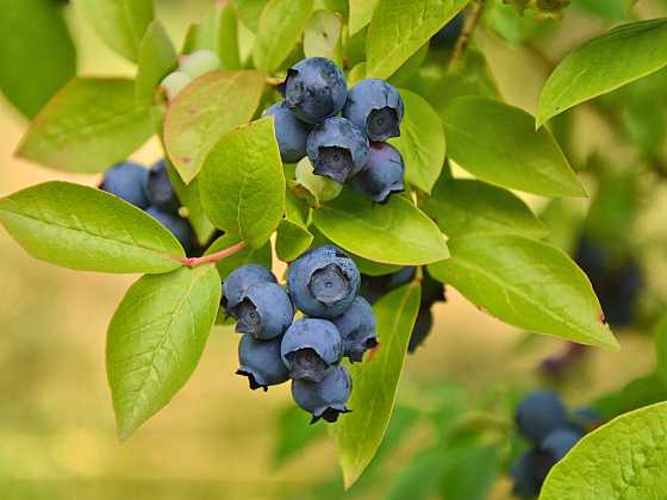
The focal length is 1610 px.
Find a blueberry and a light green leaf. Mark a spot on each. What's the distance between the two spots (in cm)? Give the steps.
Blueberry: pixel (323, 281), depth ≈ 31.7 cm
Light green leaf: pixel (376, 385), depth ≈ 34.7 cm
Offset across the image ≈ 2.6 cm
Depth offset = 34.7 - 31.7 = 3.0 cm
Straight-line distance = sqrt(offset across the image^2 + depth offset^2) = sqrt(2.6^2 + 3.0^2) = 4.0 cm
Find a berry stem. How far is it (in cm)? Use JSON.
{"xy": [212, 256], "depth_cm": 33.6}
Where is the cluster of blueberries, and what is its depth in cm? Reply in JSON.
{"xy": [306, 333], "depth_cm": 31.4}
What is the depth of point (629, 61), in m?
0.332
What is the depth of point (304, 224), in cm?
33.5
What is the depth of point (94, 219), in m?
0.331
